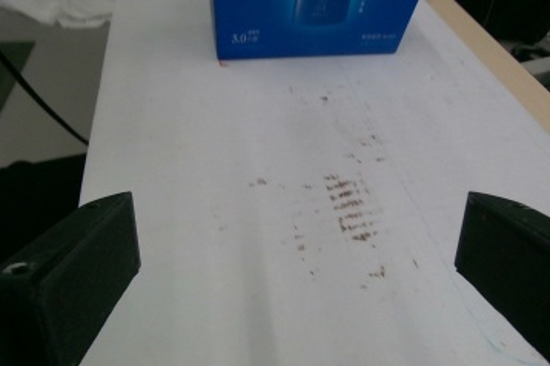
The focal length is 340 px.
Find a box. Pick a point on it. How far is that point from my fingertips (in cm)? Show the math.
Where the fingertips would meet: at (293, 203), depth ≈ 11.2 cm
Box: at (266, 28), depth ≈ 39.8 cm
Forward = object depth - fingertip depth = 39.8 - 11.2 = 28.6 cm
Right of the fingertips ≈ -0.9 cm
Down from the fingertips ≈ -19.3 cm
Straight-line distance = sqrt(forward^2 + right^2 + down^2) = sqrt(28.6^2 + (-0.9)^2 + (-19.3)^2) = 34.5 cm
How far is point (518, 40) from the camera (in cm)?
169.6
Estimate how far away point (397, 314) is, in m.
0.25
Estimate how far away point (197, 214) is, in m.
0.29
